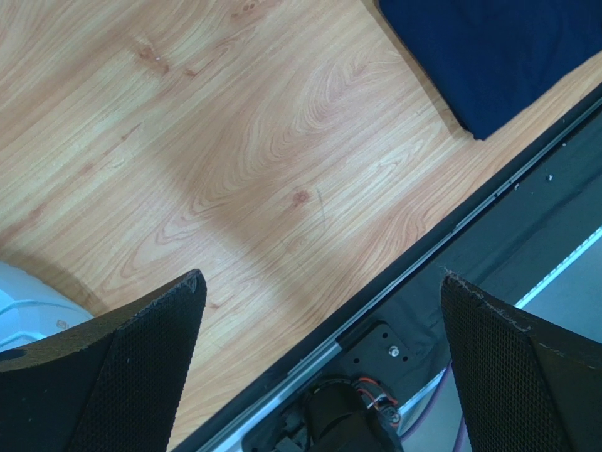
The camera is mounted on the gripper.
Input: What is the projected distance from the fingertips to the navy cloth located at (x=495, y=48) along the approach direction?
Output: around 30.7 cm
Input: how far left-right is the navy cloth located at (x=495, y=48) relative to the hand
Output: right: 16.4 cm
